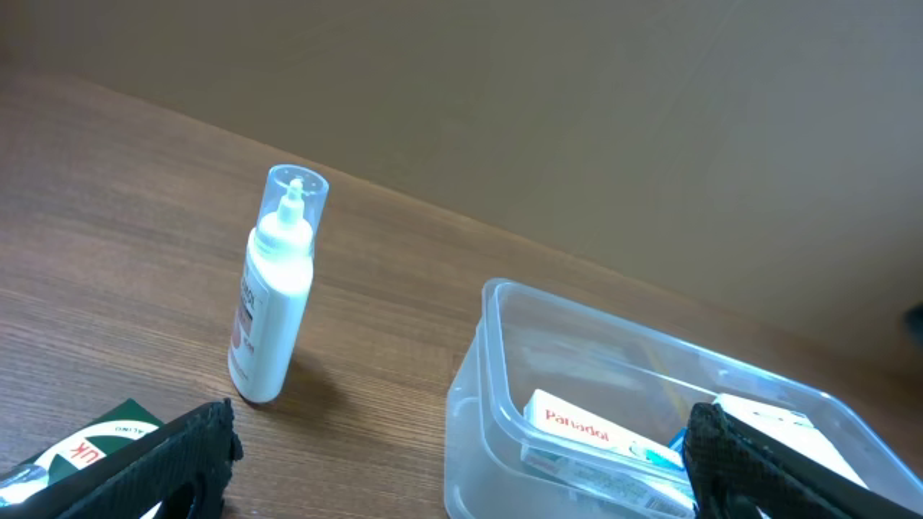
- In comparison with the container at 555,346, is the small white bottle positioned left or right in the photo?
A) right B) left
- B
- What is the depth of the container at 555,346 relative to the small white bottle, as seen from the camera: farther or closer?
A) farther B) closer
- A
